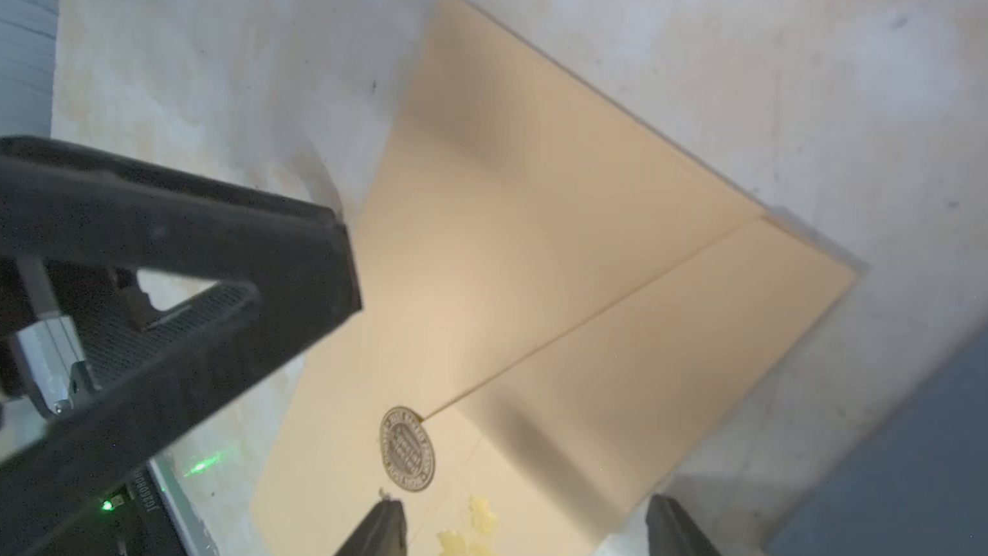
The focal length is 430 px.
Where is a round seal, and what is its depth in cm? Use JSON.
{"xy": [407, 450], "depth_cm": 13.5}
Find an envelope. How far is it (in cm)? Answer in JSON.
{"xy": [554, 254], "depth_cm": 10.1}
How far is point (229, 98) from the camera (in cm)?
17.0
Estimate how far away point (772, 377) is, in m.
0.08
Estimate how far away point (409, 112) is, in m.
0.12
